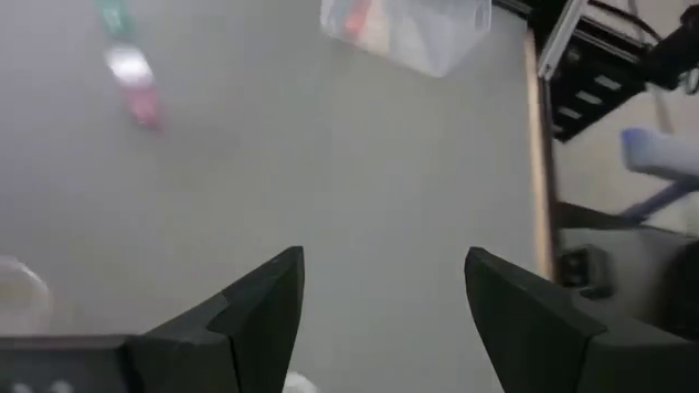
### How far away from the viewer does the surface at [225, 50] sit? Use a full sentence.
In camera coordinates, the surface at [225, 50] has a depth of 39.0 centimetres.

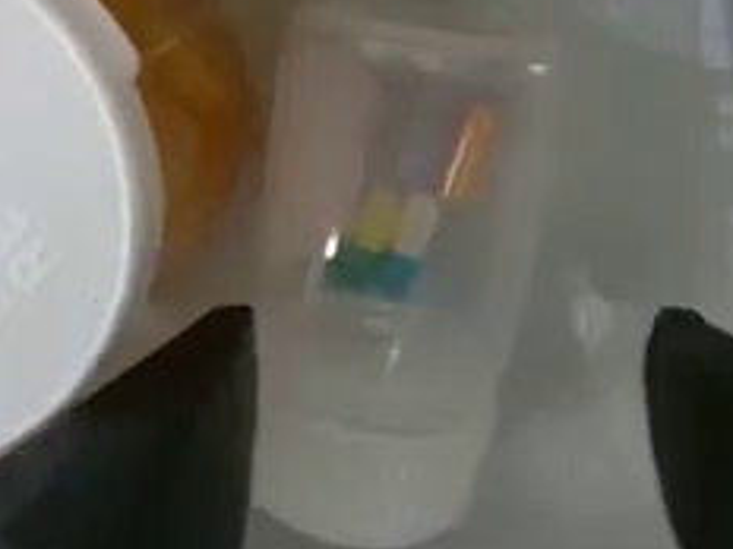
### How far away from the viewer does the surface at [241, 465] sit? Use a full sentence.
In camera coordinates, the surface at [241, 465] has a depth of 9.6 centimetres.

